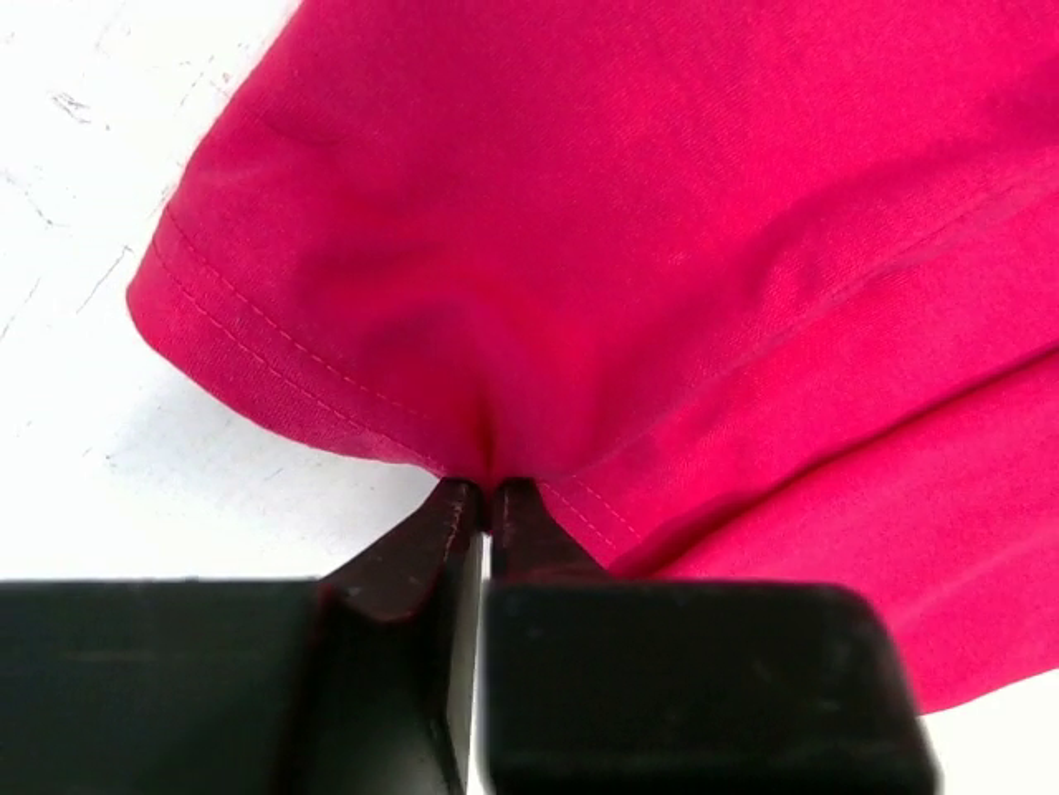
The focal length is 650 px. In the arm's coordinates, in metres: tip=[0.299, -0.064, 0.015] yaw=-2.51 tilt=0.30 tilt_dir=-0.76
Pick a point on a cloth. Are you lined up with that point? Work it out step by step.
Cloth: at (700, 265)
Spot straight below the gripper: (495, 468)
Gap right in the picture ~ 0.039 m
Gap up in the picture ~ 0.052 m
Picture right, in the arm's axes = (cos(yaw), sin(yaw)) = (cos(-2.51), sin(-2.51)) = (-0.807, -0.590)
Picture up, in the arm's axes = (-sin(yaw), cos(yaw)) = (0.590, -0.807)
Move = gap right * picture right + gap up * picture up = 0.039 * (-0.807, -0.590) + 0.052 * (0.590, -0.807) = (-0.001, -0.065) m
New position = tip + move = (0.299, -0.064) + (-0.001, -0.065) = (0.298, -0.129) m
Length of the move = sqrt((-0.001)**2 + (-0.065)**2) = 0.065 m
Lined up (within 0.02 m)? 0.065 >= 0.02, so no
